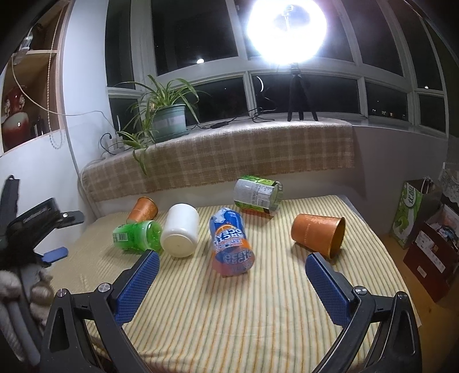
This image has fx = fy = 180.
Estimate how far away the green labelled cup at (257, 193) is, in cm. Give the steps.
Actual span: about 7.9 cm
Endpoints: (254, 210), (261, 177)
Span in the image = sqrt((261 - 254)^2 + (210 - 177)^2) = 34 px
Depth = focal length * actual span / span in the image = 180 * 7.9 / 34 = 41.8 cm
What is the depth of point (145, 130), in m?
0.403
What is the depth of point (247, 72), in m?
0.950
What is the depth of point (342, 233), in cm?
28.7
